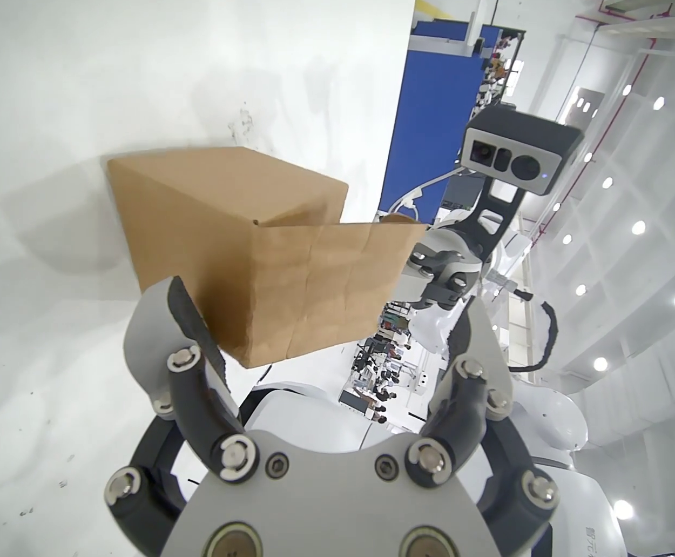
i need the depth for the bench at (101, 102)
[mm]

Looks like 97 mm.

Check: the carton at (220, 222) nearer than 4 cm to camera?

no

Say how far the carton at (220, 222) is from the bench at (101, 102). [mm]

It comes to 77 mm.

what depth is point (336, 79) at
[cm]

I'd say 26 cm.

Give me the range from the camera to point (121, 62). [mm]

98 mm or so.

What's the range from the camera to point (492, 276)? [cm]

It's 25 cm away.

